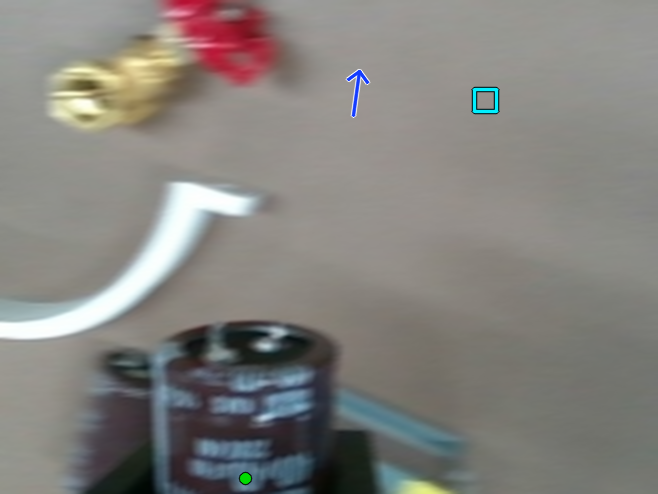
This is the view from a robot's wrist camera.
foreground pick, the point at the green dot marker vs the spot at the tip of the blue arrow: point at the green dot marker
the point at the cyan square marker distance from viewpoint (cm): 30.7
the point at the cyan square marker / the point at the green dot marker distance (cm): 21.2
